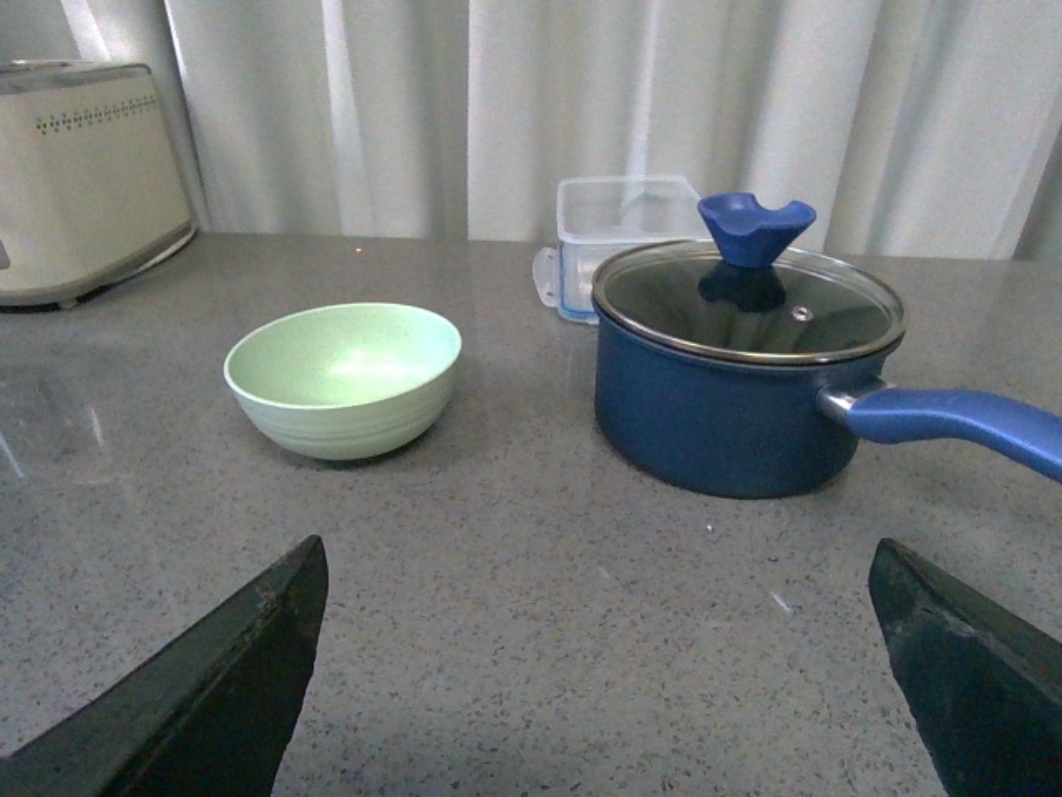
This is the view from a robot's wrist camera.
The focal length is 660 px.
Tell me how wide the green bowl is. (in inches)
4.7 inches
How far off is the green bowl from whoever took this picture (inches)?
16.8 inches
